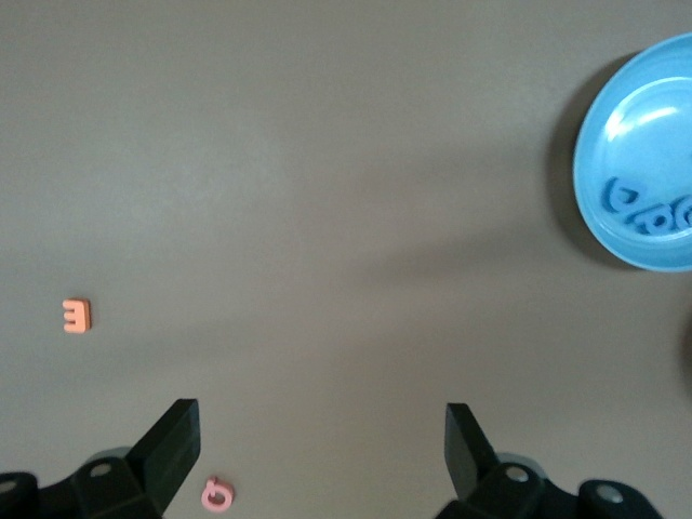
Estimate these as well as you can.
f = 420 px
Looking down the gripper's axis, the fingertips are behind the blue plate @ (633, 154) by 0.224 meters.
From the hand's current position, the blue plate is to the right.
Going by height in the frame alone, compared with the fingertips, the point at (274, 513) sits lower.
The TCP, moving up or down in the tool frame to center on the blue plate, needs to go 0.143 meters up.
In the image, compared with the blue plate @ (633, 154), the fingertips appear lower.
